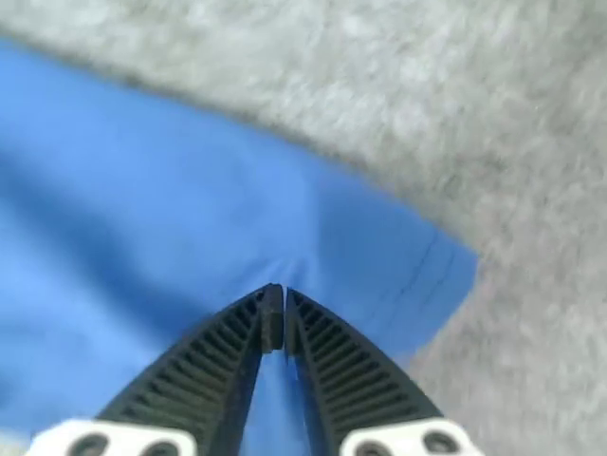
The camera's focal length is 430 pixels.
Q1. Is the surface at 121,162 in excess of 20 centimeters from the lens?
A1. No

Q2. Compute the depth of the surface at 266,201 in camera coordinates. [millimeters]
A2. 140 millimeters

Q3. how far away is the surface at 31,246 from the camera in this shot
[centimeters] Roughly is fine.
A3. 14 centimeters

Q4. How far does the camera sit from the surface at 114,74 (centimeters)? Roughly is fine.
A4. 13 centimeters

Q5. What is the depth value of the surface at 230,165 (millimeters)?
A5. 136 millimeters

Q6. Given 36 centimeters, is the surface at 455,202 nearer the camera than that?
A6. Yes

